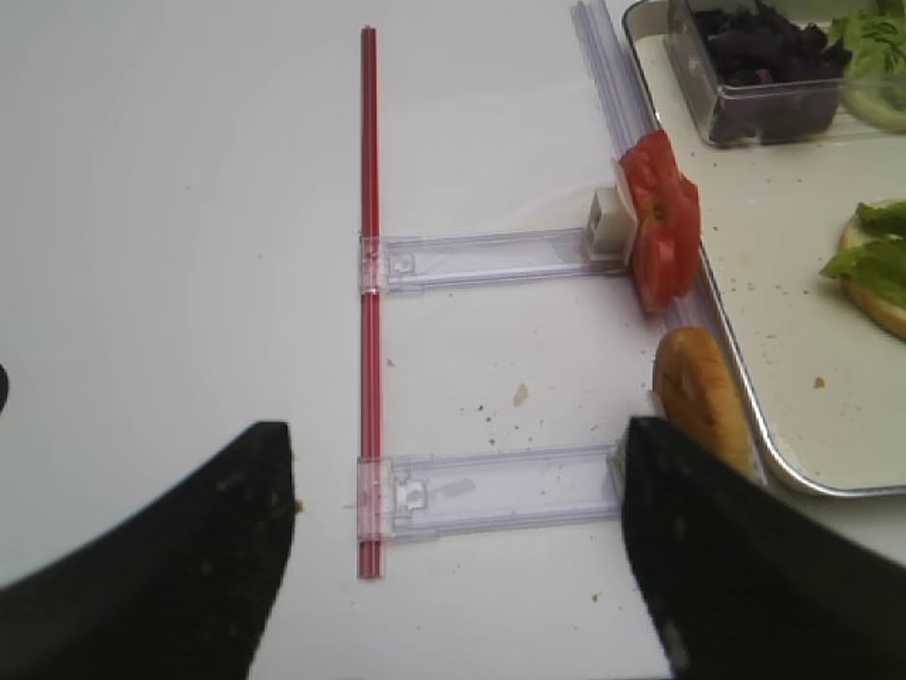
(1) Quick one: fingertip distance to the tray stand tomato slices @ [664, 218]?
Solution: 10.3 inches
